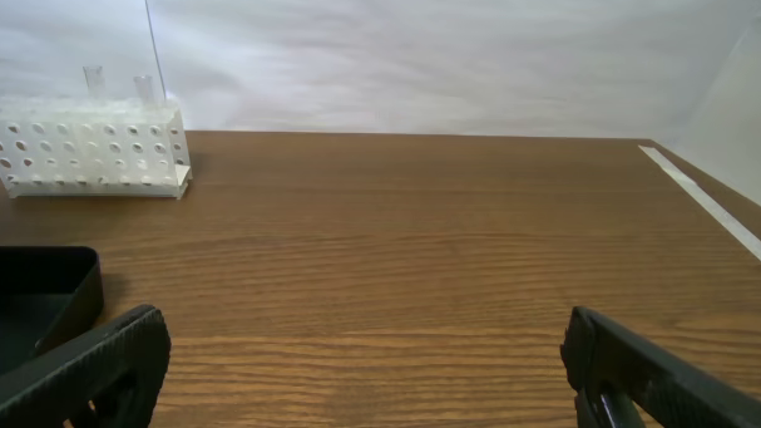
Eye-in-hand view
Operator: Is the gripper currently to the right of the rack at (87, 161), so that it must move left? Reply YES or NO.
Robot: YES
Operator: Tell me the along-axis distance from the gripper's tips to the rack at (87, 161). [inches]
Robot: The remaining forward travel before the fingers are even with the rack at (87, 161) is 11.3 in.
